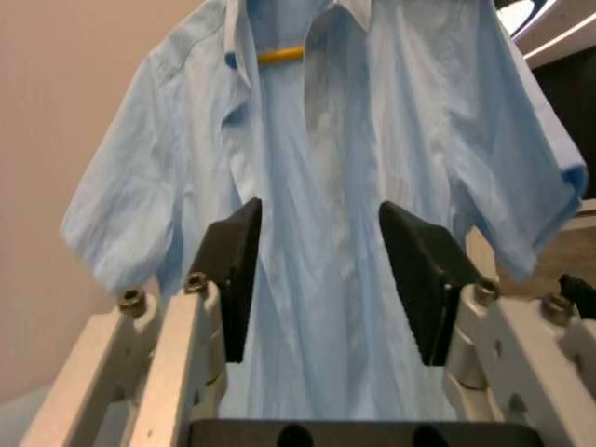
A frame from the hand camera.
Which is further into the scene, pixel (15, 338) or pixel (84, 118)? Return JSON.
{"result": "pixel (84, 118)"}
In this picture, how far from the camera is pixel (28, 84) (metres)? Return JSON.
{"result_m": 0.492}
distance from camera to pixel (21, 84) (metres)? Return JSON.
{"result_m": 0.485}
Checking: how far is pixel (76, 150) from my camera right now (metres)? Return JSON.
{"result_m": 0.543}
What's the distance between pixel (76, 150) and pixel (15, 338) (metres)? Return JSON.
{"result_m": 0.250}
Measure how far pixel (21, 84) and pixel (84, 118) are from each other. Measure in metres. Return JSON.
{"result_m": 0.089}
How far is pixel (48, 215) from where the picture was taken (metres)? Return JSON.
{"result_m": 0.509}
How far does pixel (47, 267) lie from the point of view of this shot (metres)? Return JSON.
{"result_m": 0.505}
